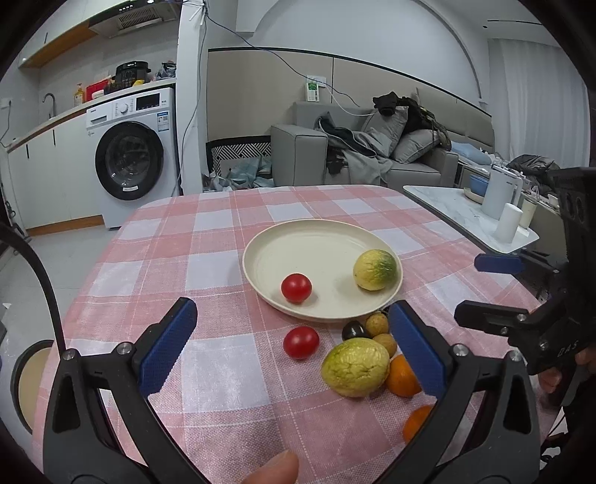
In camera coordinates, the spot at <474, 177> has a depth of 89.9 centimeters.
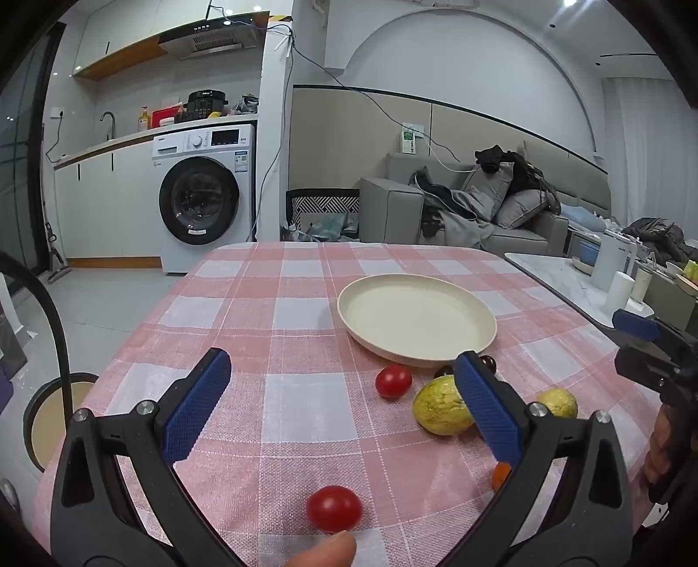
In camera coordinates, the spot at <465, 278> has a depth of 47.1 centimeters.
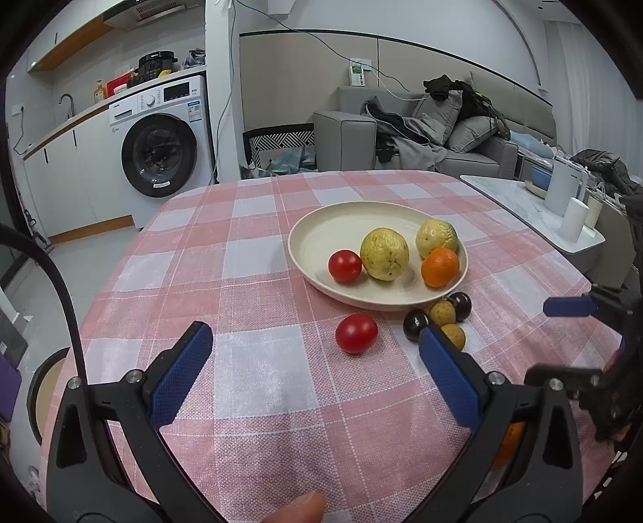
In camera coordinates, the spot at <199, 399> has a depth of 13.9 centimeters.
